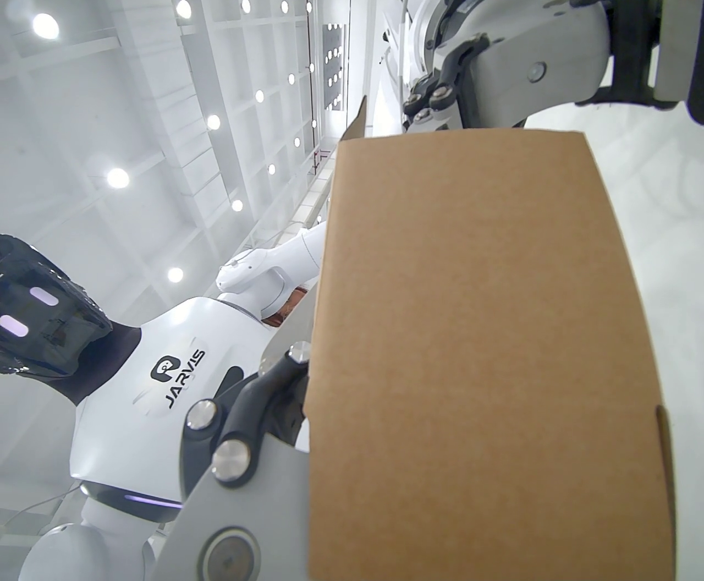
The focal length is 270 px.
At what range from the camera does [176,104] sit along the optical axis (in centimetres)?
387.5

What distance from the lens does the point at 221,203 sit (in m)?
4.98

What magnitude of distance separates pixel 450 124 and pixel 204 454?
0.13 meters

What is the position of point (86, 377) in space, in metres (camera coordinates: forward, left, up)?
(0.333, 0.356, -0.138)

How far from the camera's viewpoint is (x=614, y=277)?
0.05m

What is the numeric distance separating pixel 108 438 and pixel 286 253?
1.197ft

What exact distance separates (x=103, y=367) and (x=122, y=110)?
493.5cm

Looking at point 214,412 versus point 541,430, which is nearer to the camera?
point 541,430

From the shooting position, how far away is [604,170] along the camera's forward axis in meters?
0.25

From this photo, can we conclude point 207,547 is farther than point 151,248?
No

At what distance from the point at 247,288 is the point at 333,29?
25.968ft

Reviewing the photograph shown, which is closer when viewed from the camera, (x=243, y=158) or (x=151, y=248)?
(x=151, y=248)

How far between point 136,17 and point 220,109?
5.128ft

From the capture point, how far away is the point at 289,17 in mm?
5352

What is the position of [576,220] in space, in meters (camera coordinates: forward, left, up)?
(0.056, -0.053, 0.013)

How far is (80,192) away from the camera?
319.1 cm

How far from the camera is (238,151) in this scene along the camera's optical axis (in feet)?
16.59

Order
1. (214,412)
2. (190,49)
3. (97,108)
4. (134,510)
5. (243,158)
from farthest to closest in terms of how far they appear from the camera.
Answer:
(243,158), (190,49), (97,108), (134,510), (214,412)

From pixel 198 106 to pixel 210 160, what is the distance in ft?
2.85

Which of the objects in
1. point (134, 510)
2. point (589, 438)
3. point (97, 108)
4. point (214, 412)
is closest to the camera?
point (589, 438)

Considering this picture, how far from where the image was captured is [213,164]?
183.65 inches

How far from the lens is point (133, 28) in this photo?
310.5cm

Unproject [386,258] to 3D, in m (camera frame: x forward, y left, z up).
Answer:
(0.062, -0.010, 0.005)
